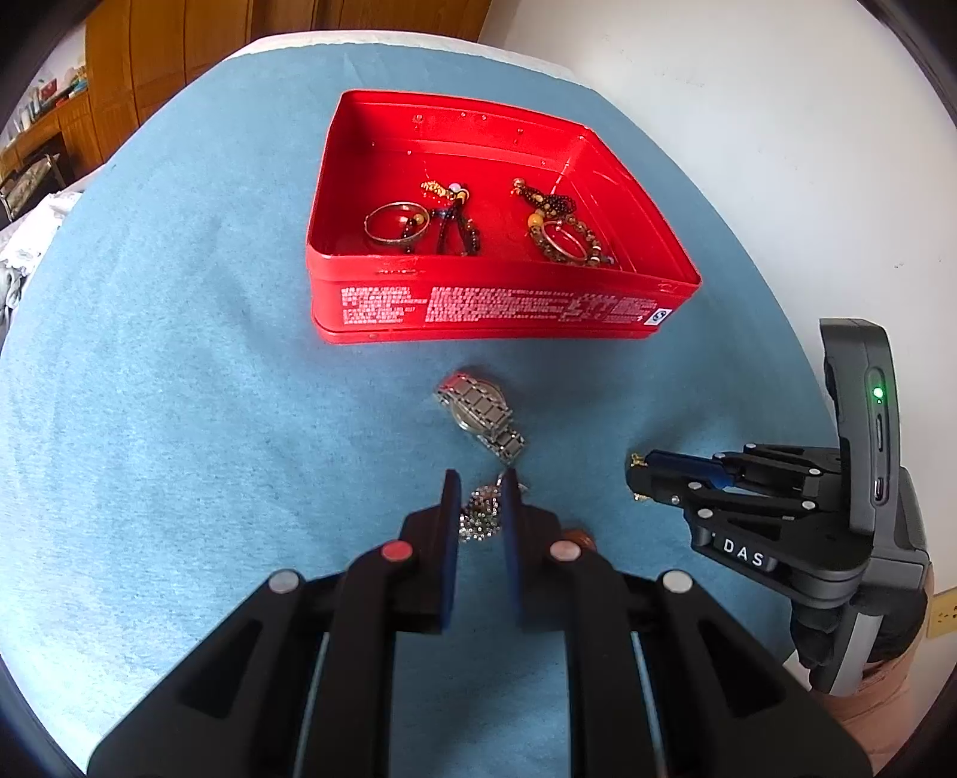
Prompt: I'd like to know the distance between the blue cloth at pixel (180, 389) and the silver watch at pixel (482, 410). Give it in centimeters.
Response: 16.9

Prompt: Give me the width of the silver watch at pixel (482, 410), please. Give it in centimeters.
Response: 2.8

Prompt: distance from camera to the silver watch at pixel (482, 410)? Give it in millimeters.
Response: 185

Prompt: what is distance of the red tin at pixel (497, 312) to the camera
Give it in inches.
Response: 7.8

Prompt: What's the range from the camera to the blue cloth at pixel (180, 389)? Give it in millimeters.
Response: 151

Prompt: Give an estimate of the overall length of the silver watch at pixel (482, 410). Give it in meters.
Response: 0.054

